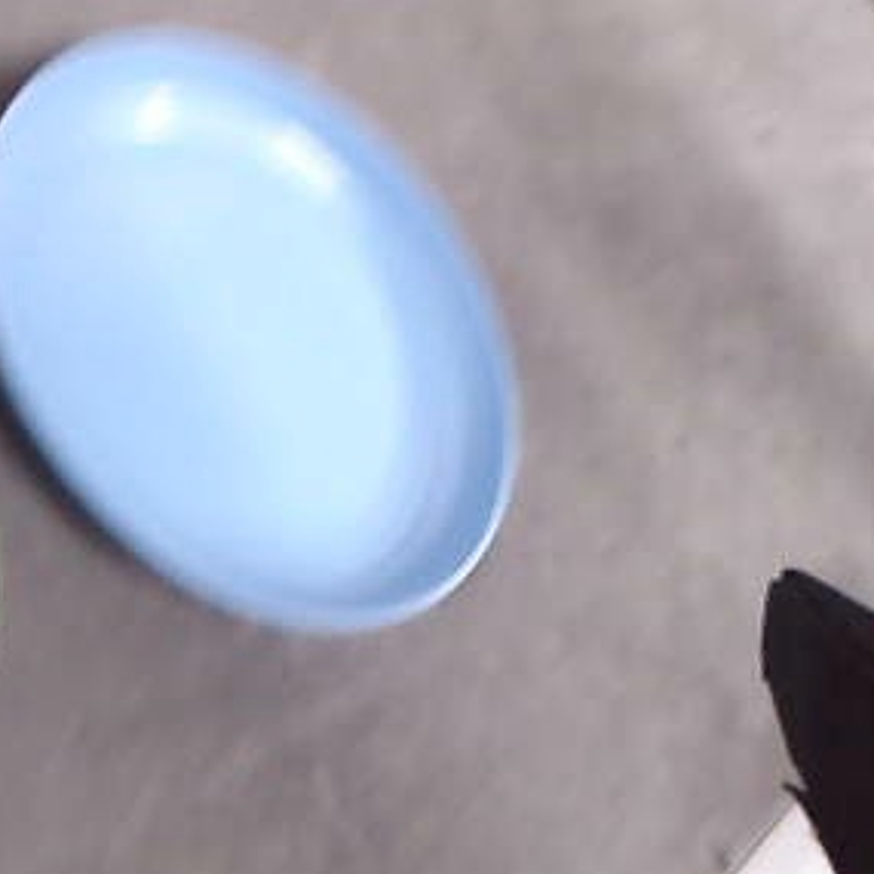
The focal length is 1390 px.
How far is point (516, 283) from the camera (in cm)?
55.7
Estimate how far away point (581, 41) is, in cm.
68.1
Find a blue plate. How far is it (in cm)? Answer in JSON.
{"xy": [243, 329], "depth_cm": 44.6}
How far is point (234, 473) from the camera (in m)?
0.414
